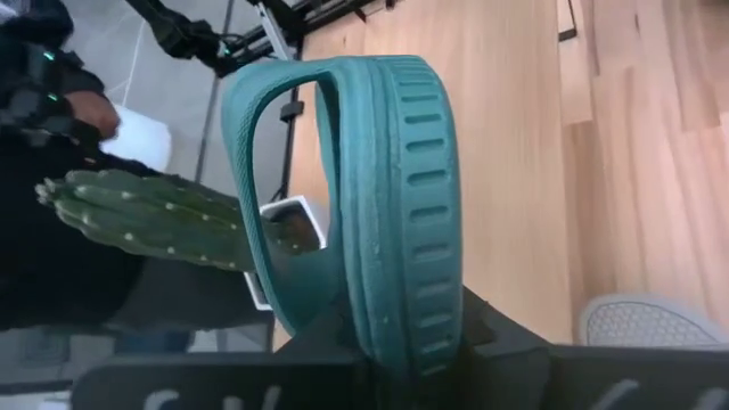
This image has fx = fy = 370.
In this image, the depth of the surface at (703,300) is roughly 31 centimeters.
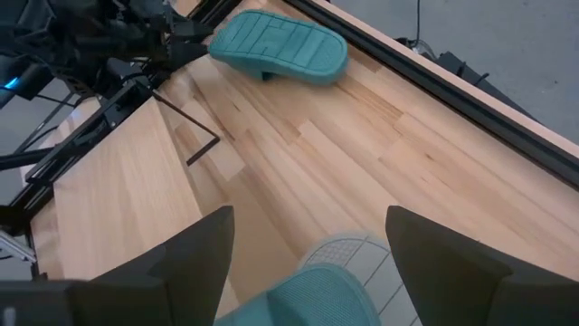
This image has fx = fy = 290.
In this image, the depth of the surface at (206,274) is roughly 8 centimeters.
